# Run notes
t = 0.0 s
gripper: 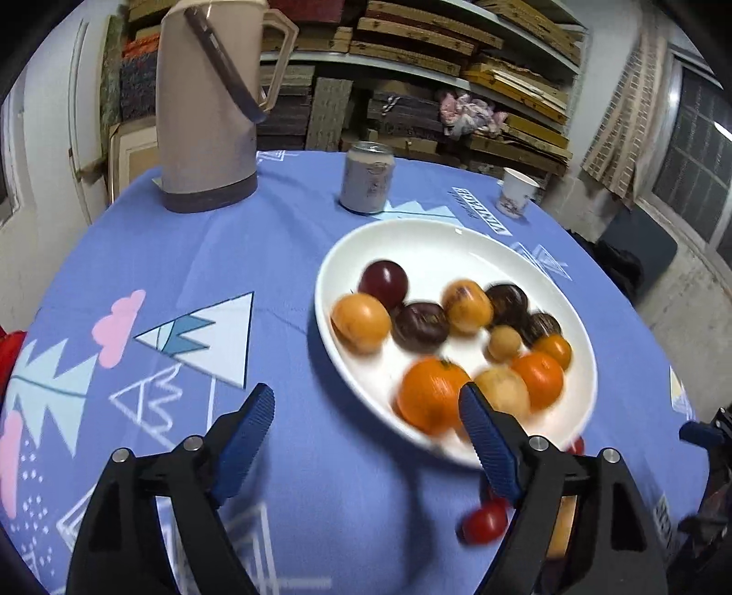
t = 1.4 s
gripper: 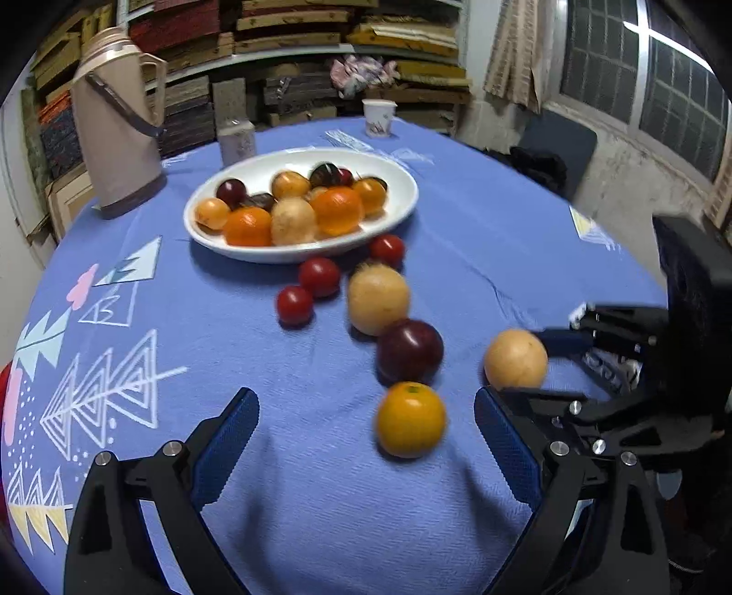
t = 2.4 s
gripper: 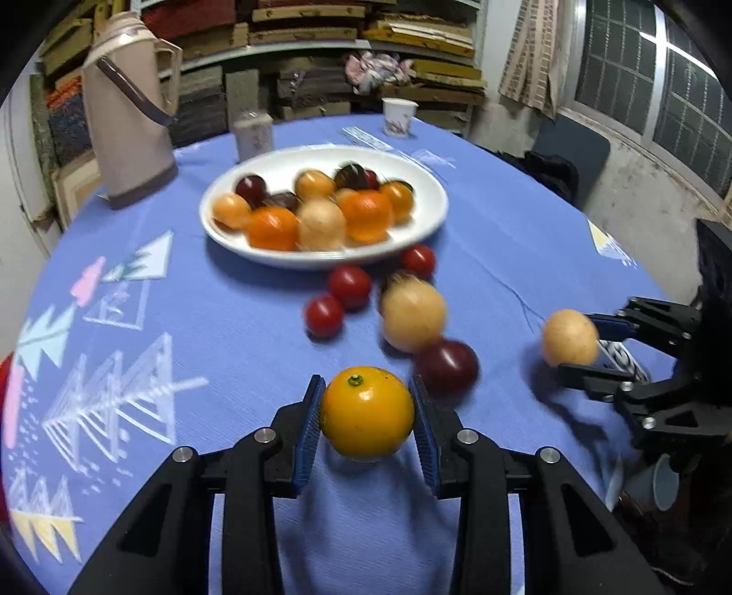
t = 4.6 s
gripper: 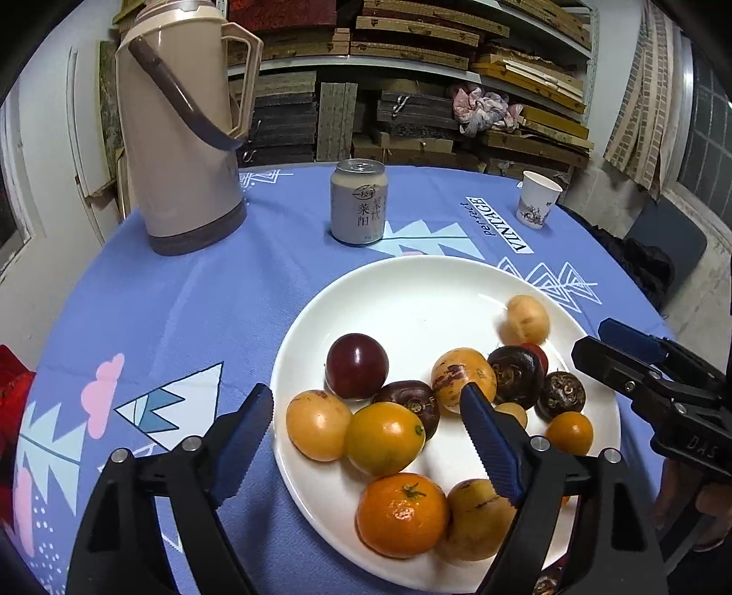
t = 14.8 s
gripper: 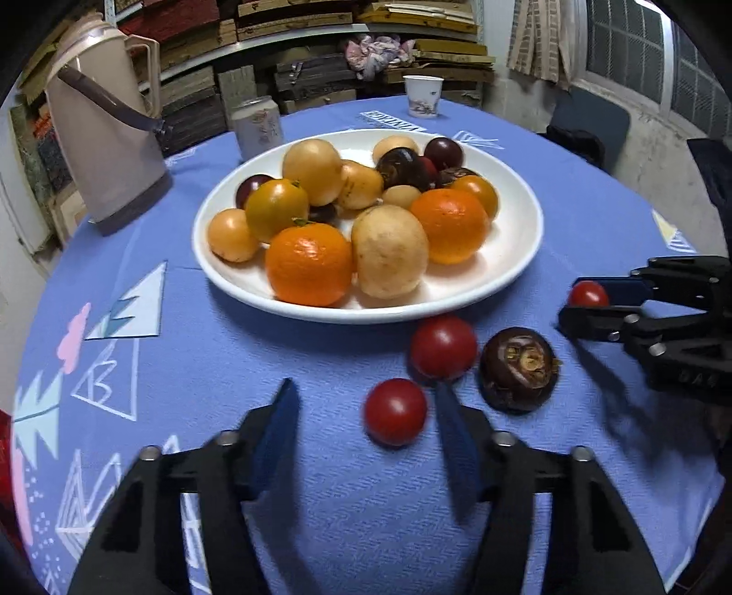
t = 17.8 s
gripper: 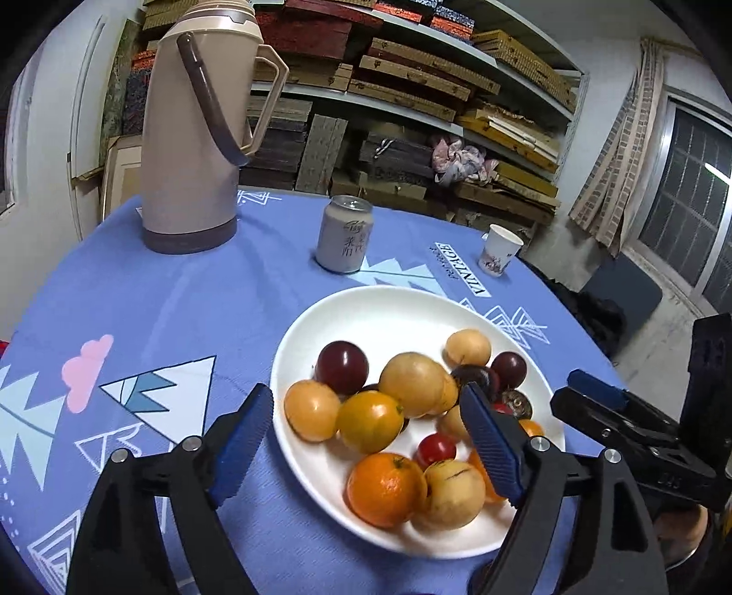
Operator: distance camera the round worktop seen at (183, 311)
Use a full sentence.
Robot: Measured from the camera, the round worktop seen at (183, 311) is 238 mm away.
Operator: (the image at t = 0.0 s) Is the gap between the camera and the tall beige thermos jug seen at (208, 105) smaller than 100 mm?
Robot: No
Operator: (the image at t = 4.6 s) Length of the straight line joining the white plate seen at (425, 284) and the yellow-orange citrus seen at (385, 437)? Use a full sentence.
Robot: A string stretched from the white plate seen at (425, 284) to the yellow-orange citrus seen at (385, 437) would measure 158 mm.
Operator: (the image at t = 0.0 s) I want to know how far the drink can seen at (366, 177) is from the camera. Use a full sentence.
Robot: Seen from the camera, the drink can seen at (366, 177) lies at a depth of 320 mm.
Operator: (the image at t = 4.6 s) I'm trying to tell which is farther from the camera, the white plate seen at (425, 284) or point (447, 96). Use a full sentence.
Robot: From the camera's viewpoint, the farther of the white plate seen at (425, 284) and point (447, 96) is point (447, 96).
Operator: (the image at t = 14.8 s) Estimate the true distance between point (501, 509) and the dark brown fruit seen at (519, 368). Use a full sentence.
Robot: The distance of point (501, 509) from the dark brown fruit seen at (519, 368) is about 72 mm.
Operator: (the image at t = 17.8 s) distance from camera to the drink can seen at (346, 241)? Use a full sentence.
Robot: The depth of the drink can seen at (346, 241) is 333 mm.
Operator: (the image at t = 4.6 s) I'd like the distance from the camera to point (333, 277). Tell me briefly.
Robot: Point (333, 277) lies at roughly 279 mm from the camera.
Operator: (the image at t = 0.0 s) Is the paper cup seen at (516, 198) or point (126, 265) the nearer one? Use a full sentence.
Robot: Of the paper cup seen at (516, 198) and point (126, 265), the shallower in depth is point (126, 265).
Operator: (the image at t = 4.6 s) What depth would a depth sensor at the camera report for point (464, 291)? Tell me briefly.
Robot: The range from the camera to point (464, 291) is 246 mm.
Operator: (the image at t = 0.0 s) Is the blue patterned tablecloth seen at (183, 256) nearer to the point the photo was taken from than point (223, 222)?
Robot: Yes
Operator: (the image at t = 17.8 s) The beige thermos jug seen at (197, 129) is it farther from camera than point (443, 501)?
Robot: Yes
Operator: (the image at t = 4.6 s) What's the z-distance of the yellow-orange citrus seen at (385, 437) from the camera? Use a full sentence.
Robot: The z-distance from the camera to the yellow-orange citrus seen at (385, 437) is 115 mm.
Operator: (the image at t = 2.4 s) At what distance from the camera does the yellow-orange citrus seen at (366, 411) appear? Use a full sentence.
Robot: The yellow-orange citrus seen at (366, 411) appears at a camera distance of 90 mm.
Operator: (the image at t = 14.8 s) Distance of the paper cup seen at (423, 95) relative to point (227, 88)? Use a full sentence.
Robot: The actual distance between point (227, 88) and the paper cup seen at (423, 95) is close to 1055 mm.
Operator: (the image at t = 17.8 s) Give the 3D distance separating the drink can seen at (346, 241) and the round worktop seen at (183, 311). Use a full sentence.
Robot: The segment joining the drink can seen at (346, 241) and the round worktop seen at (183, 311) has a length of 203 mm.
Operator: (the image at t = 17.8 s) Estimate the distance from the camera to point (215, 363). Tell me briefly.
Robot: Point (215, 363) has a depth from the camera of 206 mm.
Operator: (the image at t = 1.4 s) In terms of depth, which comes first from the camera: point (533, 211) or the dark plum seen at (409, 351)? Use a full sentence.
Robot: Looking at point (533, 211) and the dark plum seen at (409, 351), the camera sits closer to the dark plum seen at (409, 351).
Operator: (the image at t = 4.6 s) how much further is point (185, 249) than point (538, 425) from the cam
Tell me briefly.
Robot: Relative to point (538, 425), point (185, 249) is further back by 131 mm.
